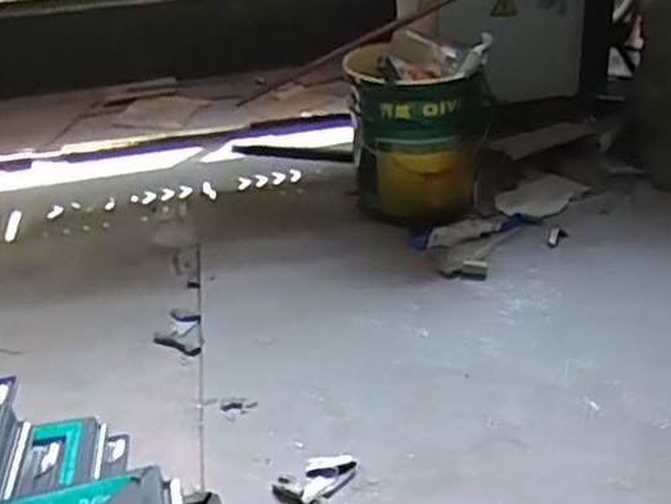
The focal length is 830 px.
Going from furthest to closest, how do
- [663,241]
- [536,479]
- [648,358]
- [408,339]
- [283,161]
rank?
[283,161]
[663,241]
[408,339]
[648,358]
[536,479]

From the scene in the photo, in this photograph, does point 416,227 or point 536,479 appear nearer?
point 536,479

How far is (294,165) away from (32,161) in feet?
2.494

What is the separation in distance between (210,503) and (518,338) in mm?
1020

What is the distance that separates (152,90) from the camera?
8.885ft

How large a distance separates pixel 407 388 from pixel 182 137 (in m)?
1.288

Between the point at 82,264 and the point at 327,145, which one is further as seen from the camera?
the point at 327,145

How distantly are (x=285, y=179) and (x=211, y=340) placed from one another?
2.237ft

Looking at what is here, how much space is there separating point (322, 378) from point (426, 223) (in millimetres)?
576

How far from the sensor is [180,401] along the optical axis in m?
1.374

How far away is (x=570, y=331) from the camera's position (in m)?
1.379

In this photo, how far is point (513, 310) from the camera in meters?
1.492

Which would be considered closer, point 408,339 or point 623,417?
point 623,417

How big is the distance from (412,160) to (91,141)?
3.810ft

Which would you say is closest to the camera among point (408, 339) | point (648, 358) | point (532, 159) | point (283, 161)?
point (648, 358)

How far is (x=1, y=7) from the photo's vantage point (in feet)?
7.725

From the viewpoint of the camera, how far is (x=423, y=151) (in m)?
1.657

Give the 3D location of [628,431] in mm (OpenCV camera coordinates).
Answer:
(435, 267, 1211)

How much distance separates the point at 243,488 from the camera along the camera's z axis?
3.870 feet

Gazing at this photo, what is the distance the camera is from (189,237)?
6.152 feet

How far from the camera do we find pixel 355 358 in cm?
140.6

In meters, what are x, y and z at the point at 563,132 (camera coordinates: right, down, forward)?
(0.561, -0.295, 2.015)

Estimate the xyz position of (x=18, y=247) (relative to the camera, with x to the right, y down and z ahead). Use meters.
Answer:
(-0.719, -0.010, 1.922)
